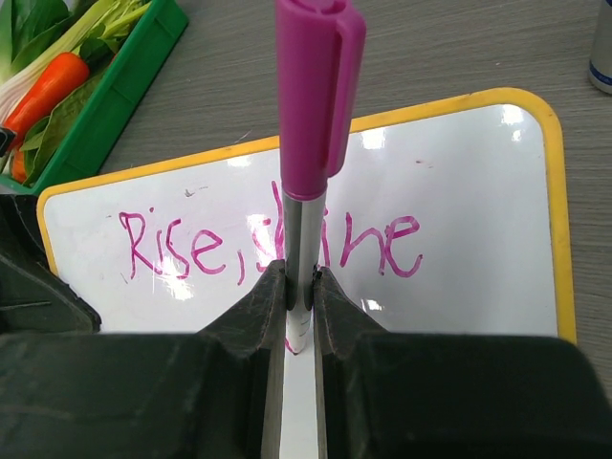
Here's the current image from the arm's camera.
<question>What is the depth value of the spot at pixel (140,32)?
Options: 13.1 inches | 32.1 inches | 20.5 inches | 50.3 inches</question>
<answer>20.5 inches</answer>
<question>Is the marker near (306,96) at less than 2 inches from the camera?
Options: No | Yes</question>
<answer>No</answer>
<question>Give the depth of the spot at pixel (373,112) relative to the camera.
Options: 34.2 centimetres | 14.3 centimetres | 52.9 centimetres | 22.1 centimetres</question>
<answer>34.2 centimetres</answer>
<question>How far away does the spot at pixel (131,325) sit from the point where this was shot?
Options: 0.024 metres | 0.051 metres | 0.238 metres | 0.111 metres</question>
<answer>0.238 metres</answer>
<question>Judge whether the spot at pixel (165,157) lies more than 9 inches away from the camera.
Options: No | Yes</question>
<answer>Yes</answer>
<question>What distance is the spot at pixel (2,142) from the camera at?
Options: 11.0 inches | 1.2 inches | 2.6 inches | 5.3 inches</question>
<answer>11.0 inches</answer>
